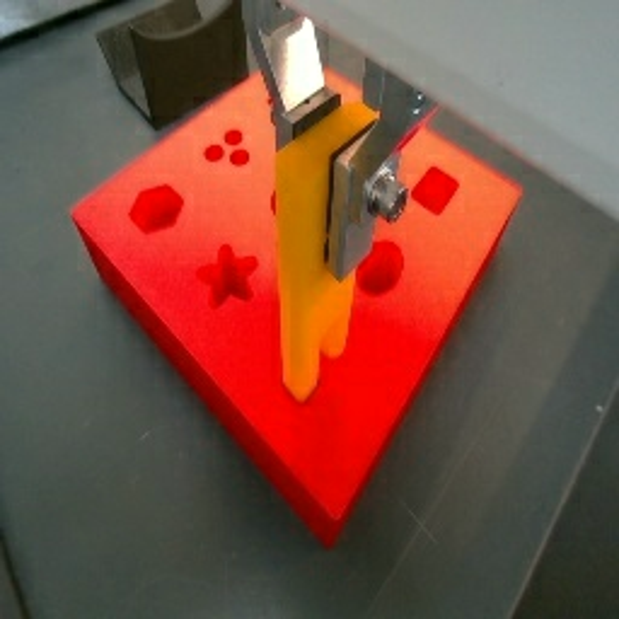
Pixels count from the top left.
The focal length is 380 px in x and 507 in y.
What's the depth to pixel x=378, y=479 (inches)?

8.9

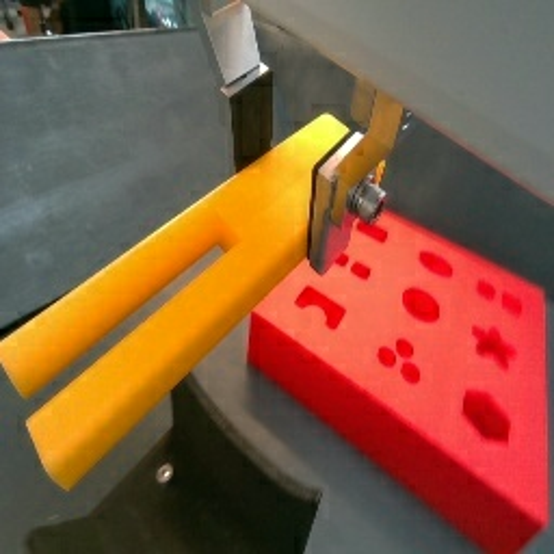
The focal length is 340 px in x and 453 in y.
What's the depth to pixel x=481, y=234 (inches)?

18.5

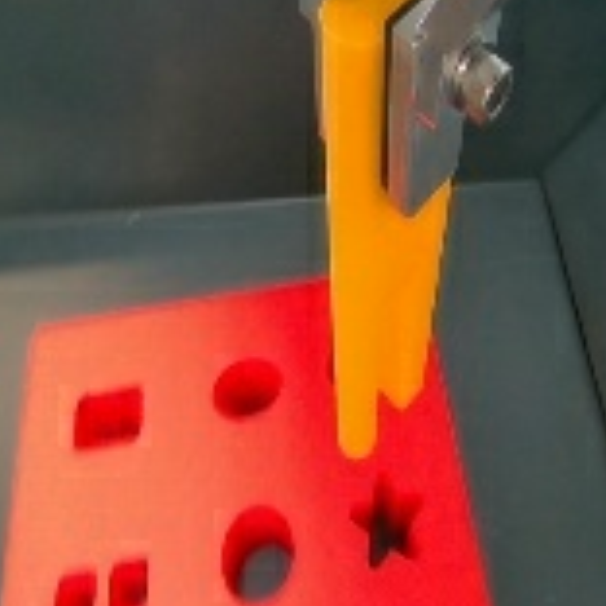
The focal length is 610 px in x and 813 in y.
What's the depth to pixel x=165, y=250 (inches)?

17.4

